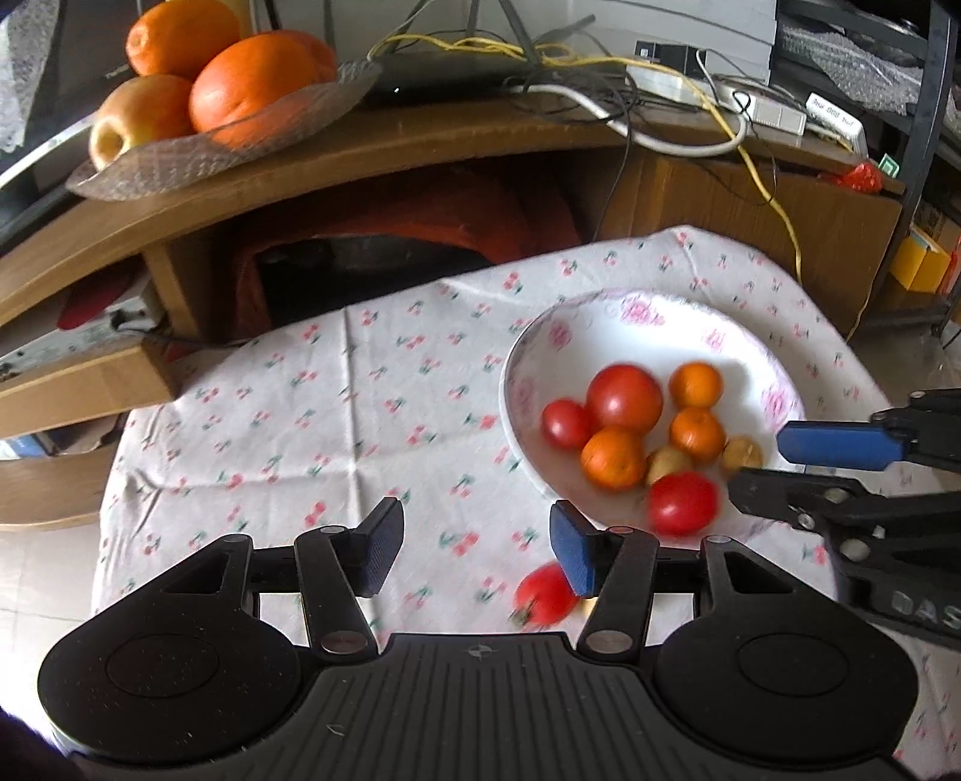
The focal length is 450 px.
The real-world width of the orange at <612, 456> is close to 0.032 m.
